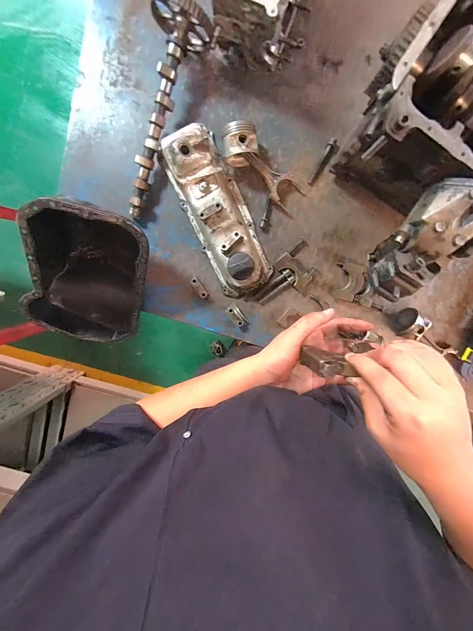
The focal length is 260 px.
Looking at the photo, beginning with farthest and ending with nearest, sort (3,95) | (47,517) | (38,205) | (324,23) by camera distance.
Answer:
1. (3,95)
2. (324,23)
3. (38,205)
4. (47,517)

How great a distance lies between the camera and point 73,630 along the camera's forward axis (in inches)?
5.96

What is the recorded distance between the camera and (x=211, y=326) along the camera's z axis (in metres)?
0.72

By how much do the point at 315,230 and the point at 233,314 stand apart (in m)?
0.30

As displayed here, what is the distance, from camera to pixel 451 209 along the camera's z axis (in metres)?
0.40

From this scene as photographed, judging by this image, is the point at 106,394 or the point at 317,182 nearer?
the point at 317,182

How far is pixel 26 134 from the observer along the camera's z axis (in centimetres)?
136.7

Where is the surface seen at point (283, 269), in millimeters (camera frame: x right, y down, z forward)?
(120, -119, 675)

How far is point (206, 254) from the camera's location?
67.5 cm

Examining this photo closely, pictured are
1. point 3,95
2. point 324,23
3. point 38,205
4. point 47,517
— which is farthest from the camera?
point 3,95

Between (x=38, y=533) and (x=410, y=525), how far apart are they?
336 mm

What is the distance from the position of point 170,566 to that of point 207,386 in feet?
0.65

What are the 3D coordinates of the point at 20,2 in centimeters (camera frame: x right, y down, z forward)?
(-102.1, -148.0, 124.5)

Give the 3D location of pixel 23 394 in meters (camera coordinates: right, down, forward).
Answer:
(-1.010, 0.373, 1.245)

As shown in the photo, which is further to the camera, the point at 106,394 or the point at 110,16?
the point at 106,394

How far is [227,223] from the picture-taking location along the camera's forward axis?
62.9 centimetres

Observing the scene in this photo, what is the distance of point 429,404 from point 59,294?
31.57 inches

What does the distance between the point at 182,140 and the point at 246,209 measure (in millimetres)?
204

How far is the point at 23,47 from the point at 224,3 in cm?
146.8

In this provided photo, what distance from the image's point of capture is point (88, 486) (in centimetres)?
23.3

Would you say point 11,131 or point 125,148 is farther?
point 11,131

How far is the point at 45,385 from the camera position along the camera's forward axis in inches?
54.55

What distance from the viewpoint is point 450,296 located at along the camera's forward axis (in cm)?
69.7
